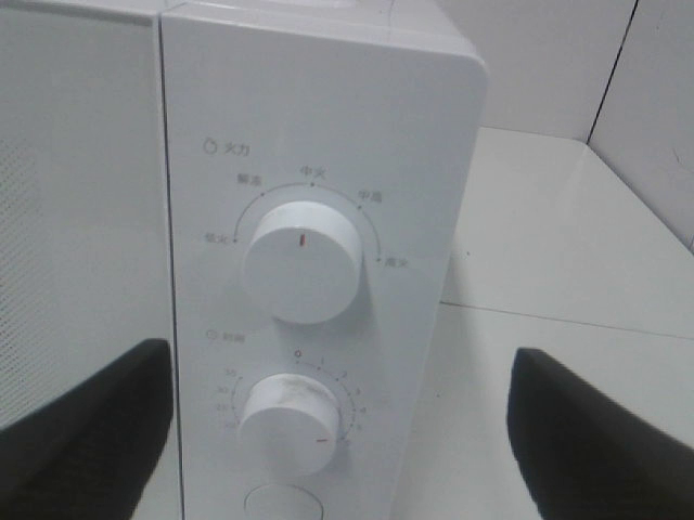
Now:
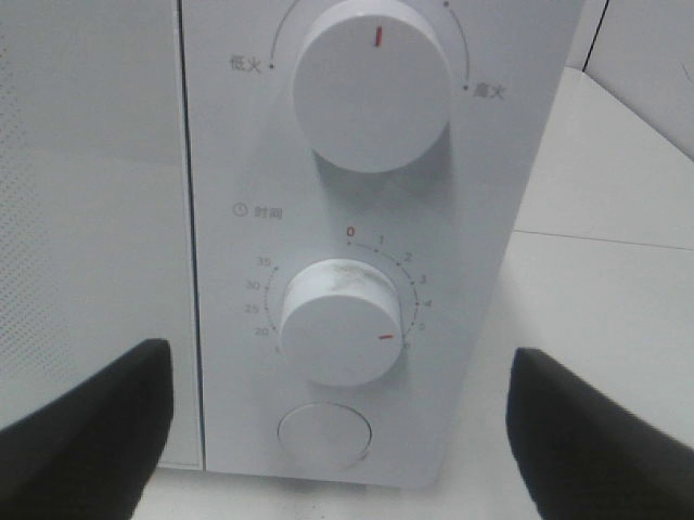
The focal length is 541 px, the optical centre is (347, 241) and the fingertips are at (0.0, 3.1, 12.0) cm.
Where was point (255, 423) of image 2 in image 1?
[225, 496]
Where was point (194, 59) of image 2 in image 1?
[179, 233]
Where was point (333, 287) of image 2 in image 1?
[280, 400]
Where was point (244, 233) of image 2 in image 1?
[215, 351]
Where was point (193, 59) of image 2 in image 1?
[178, 233]
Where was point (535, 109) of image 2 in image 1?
[432, 273]
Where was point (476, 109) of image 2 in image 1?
[388, 274]
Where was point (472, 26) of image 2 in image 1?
[380, 221]
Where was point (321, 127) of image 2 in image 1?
[265, 292]
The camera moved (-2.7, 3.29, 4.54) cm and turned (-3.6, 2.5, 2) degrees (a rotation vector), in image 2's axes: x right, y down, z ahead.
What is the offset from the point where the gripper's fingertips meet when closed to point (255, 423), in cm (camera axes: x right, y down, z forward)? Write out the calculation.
In image 1: (225, 496)
Lens distortion: small
Corrected for the turn = (225, 496) rotated by (3.6, -2.5, -2) degrees = (212, 462)
Parallax in x = 212 − 255 = -43 px
Pixels from centre = 212 − 347 = -135 px
Depth = (focal length × move right − pixels from centre × move ahead) ÷ parallax = (541 × (-2.7) − (-135) × 4.54) ÷ (-43) = (-1460.7 − (-612.9)) ÷ (-43) = -847.8 ÷ (-43) = 19.7 cm
Right of the camera = (x − centre x) × depth ÷ focal length = (255 − 347) × 19.7 ÷ 541 = -3.4 cm
Down from the camera = (y − centre y) × depth ÷ focal length = (423 − 241) × 19.7 ÷ 541 = 6.6 cm
From the fingertips = (right, down, depth) − fingertips = (-3.4, 6.6, 19.7) − (0.0, 3.1, 12.0) = (-3.4, 3.5, 7.7) cm
Between the fingers? no
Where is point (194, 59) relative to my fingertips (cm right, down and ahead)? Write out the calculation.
In image 1: (179, 233)
Lens distortion: small
Corrected for the turn = (179, 233) rotated by (3.6, -2.5, -2) degrees = (151, 205)
Parallax in y = 205 − 59 = 146 px
Pixels from centre = 205 − 241 = -36 px
Depth = (focal length × move down − pixels from centre × move ahead) ÷ parallax = (541 × 3.29 − (-36) × 4.54) ÷ 146 = (1779.89 − (-163.44)) ÷ 146 = 1943.33 ÷ 146 = 13.3 cm
Right of the camera = (x − centre x) × depth ÷ focal length = (194 − 347) × 13.3 ÷ 541 = -3.8 cm
Down from the camera = (y − centre y) × depth ÷ focal length = (59 − 241) × 13.3 ÷ 541 = -4.5 cm
From the fingertips = (right, down, depth) − fingertips = (-3.8, -4.5, 13.3) − (0.0, 3.1, 12.0) = (-3.8, -7.6, 1.3) cm
Between the fingers? no
